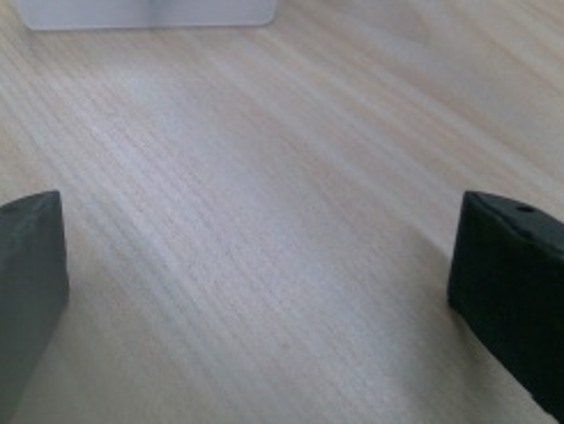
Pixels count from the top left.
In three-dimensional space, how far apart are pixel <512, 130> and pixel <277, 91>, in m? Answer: Looks like 0.059 m.
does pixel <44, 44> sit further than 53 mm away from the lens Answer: yes
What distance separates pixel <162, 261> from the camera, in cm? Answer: Looks like 10.5 cm.
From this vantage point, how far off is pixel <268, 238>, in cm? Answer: Somewhere near 11.0 cm.
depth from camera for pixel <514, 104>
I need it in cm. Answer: I'd estimate 13.5 cm.
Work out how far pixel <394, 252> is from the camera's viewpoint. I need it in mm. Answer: It's about 112 mm away.
